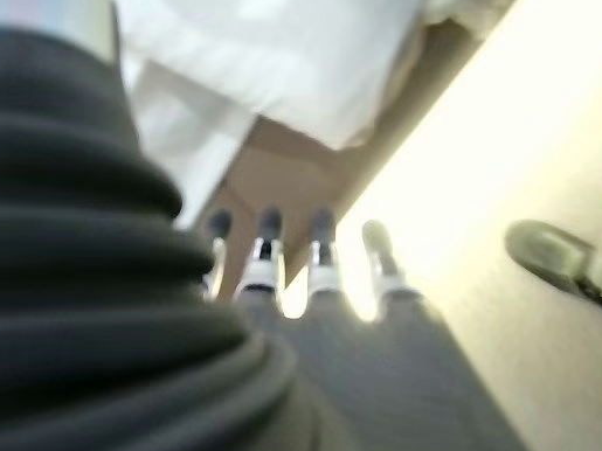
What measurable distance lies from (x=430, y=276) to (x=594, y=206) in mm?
203

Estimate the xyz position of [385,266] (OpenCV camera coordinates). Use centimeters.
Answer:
(3.0, 1.5, 13.1)

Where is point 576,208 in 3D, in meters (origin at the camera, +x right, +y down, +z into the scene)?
(0.333, -0.021, 0.458)

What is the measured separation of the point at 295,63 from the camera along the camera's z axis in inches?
11.77

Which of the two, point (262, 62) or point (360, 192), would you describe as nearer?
point (262, 62)

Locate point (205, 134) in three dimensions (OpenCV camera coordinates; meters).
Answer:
(-0.128, -0.121, 0.452)

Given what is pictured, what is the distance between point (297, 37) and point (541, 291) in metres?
0.415

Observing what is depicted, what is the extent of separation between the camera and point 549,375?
1.448 ft

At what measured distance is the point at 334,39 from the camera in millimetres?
288

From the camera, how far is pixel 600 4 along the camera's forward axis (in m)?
0.478

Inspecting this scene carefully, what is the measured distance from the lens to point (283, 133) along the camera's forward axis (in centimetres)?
44.8

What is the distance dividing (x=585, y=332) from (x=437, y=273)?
16.6cm

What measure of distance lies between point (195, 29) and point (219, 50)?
0.101 ft

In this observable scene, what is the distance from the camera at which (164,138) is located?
439 mm

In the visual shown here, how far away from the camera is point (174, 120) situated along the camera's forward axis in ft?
1.407

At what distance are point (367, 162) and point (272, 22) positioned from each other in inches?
7.62

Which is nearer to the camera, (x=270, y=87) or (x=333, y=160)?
(x=270, y=87)

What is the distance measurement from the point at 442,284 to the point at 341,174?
8.62 inches

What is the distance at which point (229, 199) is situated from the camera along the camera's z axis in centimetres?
47.6

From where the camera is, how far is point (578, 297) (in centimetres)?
43.3
